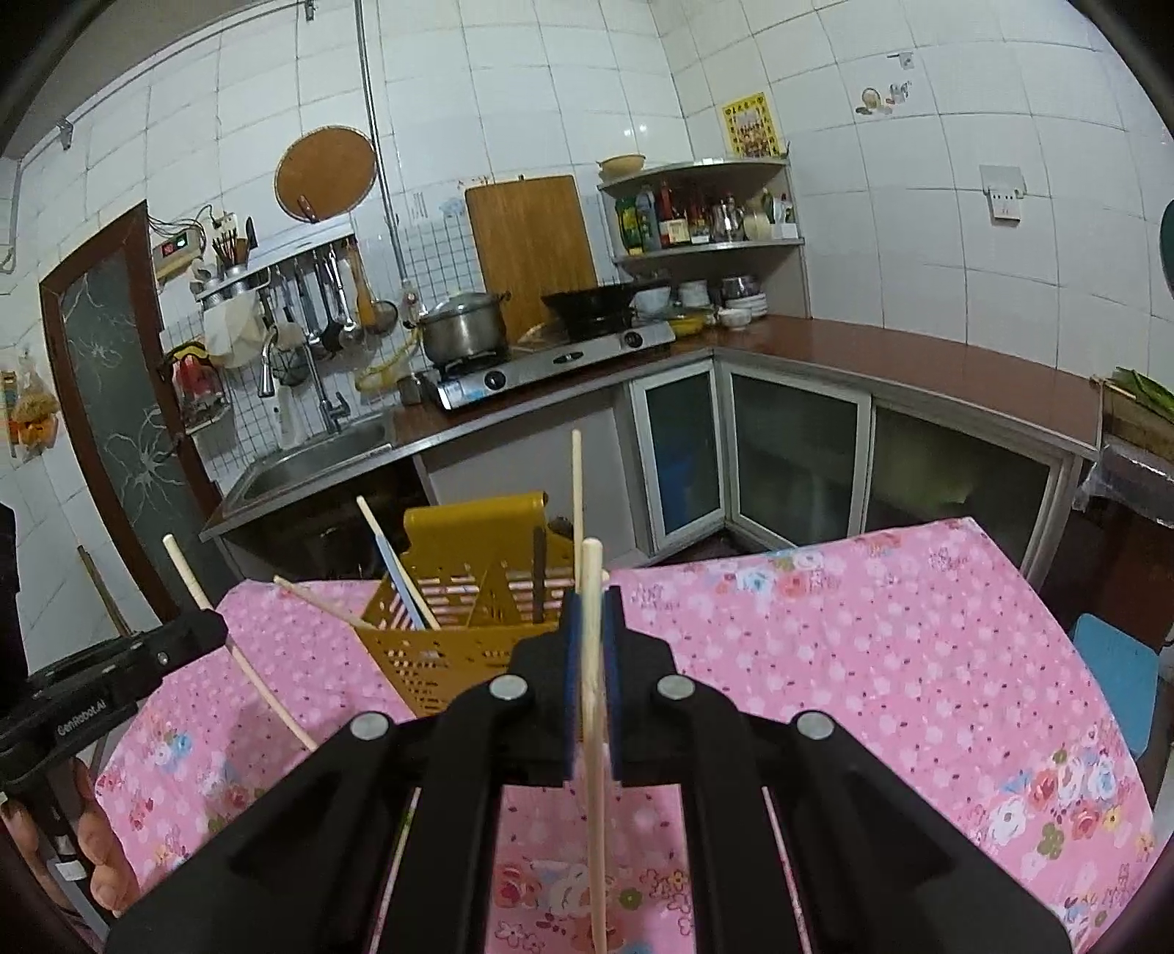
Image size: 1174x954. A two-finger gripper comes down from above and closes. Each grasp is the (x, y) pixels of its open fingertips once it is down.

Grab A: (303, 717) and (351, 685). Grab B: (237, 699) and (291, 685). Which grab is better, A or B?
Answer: B

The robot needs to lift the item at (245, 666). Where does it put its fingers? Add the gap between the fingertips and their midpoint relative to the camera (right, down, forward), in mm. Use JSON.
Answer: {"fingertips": [[246, 706], [284, 674]], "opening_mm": 29, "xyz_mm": [-159, 102, 163]}

